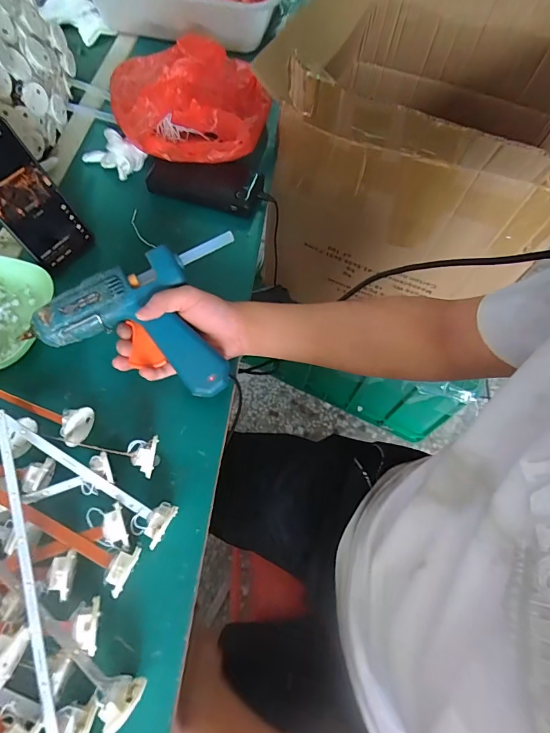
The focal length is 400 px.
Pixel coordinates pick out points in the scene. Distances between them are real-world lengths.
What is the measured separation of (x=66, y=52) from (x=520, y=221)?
754 millimetres

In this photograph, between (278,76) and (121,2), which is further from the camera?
(121,2)

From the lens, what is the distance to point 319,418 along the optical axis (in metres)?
1.217

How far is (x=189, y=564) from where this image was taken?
37.1 cm

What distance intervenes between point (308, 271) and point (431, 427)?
585 millimetres

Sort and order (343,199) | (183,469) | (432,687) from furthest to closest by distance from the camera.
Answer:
(343,199)
(183,469)
(432,687)

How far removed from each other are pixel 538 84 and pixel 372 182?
0.484 meters

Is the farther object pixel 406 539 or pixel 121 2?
pixel 121 2

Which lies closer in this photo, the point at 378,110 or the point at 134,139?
the point at 378,110

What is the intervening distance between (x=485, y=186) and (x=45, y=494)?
2.013ft

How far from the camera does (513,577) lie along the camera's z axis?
245 mm

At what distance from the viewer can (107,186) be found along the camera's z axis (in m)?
0.573

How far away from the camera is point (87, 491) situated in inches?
14.34

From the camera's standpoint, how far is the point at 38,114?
0.523 metres

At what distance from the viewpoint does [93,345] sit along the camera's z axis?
43.3 cm

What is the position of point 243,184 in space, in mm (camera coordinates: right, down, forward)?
(-45, -256, 544)

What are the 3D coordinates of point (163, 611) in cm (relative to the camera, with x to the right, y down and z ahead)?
(-9.8, 20.9, 35.5)

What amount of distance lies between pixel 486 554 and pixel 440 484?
0.067 meters

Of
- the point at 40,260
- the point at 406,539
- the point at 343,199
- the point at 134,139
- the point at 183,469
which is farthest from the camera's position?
the point at 343,199

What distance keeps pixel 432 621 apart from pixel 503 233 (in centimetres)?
50.5

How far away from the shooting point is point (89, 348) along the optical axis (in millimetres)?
432

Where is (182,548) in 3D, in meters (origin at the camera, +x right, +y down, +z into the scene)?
(-0.086, 0.165, 0.376)

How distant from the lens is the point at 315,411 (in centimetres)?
122.3
